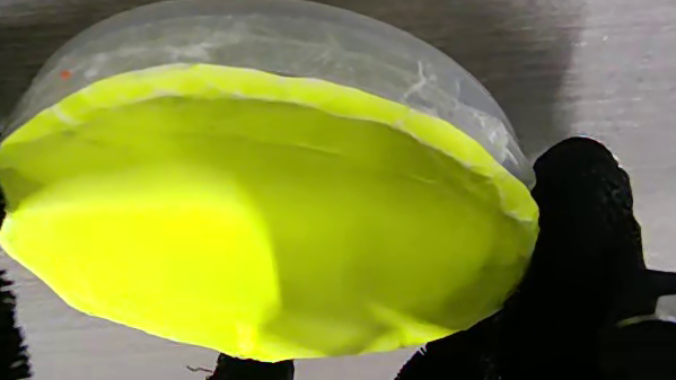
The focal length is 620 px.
Compare the depth of the surface at (667, 254) and the surface at (635, 38). Which is farther?
The surface at (667, 254)
how far away is the surface at (632, 62) from the camera in this shot
Round it.
About 0.10 meters
Report the depth value at the surface at (525, 97). Round it.
About 0.10 meters
Give the depth of the surface at (673, 78) relative to the camera. Round it.
About 0.10 meters
Range to the surface at (537, 121)? Round it.
About 0.11 meters
Distance of the surface at (661, 183) from the lens? Round it.
About 0.13 meters
